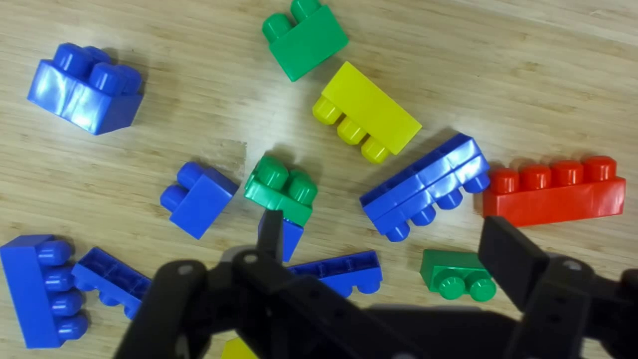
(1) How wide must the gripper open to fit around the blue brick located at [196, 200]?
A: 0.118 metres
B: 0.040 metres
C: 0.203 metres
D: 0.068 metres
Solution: D
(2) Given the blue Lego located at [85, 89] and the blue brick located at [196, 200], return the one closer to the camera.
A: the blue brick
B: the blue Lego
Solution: B
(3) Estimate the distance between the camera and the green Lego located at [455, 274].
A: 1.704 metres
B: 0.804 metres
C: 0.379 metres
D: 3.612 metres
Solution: C
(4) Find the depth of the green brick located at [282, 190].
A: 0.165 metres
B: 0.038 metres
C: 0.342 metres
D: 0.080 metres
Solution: C
